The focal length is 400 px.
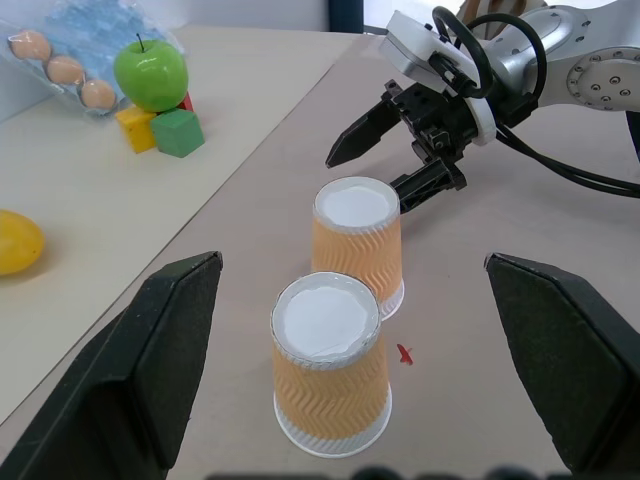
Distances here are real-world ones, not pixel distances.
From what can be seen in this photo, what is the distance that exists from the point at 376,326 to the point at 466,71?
0.184 m

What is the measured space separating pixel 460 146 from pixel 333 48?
19.20 inches

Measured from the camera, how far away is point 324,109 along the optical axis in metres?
0.520

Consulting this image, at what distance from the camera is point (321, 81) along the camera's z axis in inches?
23.21

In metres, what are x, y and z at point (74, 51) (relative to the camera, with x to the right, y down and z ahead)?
(-0.344, -0.265, 0.547)

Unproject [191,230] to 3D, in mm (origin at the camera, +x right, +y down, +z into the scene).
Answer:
(-118, -9, 361)

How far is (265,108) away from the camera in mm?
534

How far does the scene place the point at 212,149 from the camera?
1.525ft

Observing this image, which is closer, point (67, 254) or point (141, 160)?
point (67, 254)

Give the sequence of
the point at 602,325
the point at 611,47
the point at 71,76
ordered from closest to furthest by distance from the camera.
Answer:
the point at 602,325, the point at 611,47, the point at 71,76

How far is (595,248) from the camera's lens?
0.310 metres

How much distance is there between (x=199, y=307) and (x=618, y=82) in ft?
1.037

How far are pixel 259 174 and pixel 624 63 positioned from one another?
0.313m

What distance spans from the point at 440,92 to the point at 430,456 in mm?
234

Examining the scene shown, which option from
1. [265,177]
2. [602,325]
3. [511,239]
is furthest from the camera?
[265,177]

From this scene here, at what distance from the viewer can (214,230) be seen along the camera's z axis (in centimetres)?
35.9

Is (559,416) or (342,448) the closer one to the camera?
(559,416)

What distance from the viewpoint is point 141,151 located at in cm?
46.9

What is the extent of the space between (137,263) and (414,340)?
23.4 cm

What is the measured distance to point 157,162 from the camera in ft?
1.482

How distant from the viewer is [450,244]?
324 mm

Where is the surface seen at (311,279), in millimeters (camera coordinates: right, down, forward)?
(-4, 20, 200)

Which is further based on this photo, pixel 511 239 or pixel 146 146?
pixel 146 146
